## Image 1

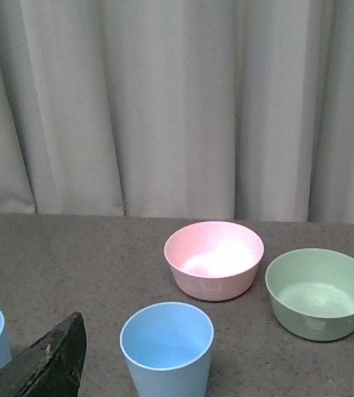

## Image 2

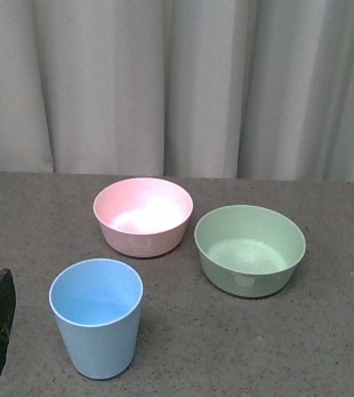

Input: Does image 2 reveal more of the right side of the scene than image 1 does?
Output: yes
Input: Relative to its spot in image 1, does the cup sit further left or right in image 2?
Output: left
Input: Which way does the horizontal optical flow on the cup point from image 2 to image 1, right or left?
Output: right
